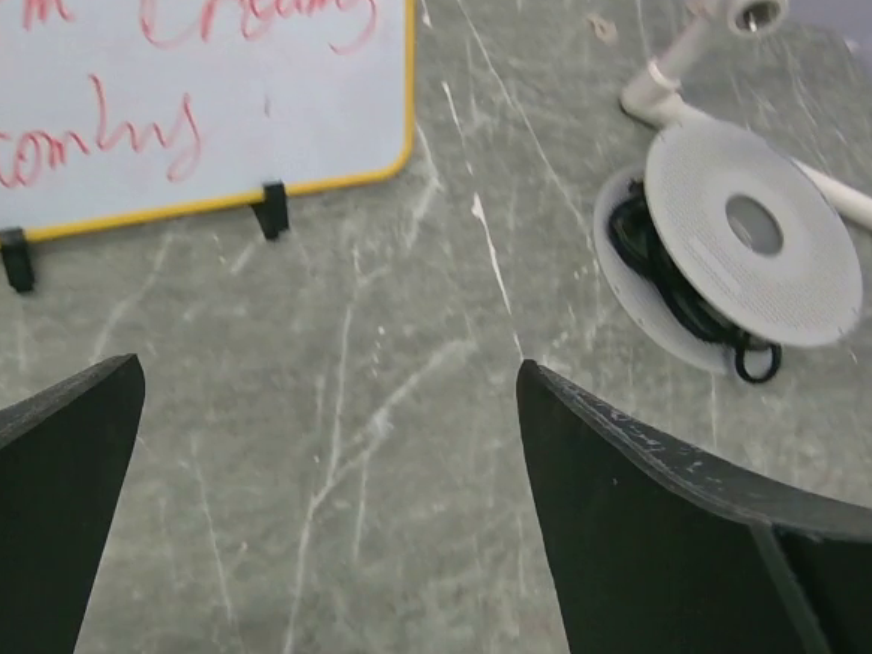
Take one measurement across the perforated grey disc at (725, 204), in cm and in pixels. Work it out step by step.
Actual size ≈ 19.7 cm
Opposite edges: (660, 133), (843, 334)
Apparent size = √((843 - 660)² + (334 - 133)²) = 272 px
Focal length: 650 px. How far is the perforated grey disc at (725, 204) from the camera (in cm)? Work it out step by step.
Depth = focal length × actual size / apparent size = 650 × 19.7 / 272 = 47.1 cm
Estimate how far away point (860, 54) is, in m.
0.805
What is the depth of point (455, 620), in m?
0.361
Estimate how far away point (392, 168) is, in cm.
44.9
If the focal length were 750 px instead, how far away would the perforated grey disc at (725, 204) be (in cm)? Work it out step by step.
Depth = focal length × actual size / apparent size = 750 × 19.7 / 272 = 54.3 cm
